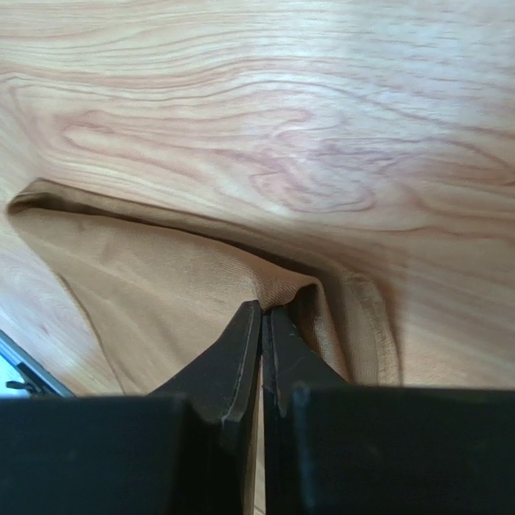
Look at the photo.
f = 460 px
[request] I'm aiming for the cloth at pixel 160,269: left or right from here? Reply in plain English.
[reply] In the photo, the cloth at pixel 160,269 is found to the left of the gripper.
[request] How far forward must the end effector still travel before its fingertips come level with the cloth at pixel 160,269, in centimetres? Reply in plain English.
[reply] The forward distance from the fingertips along the gripper's pointing direction to the cloth at pixel 160,269 is 5 cm.
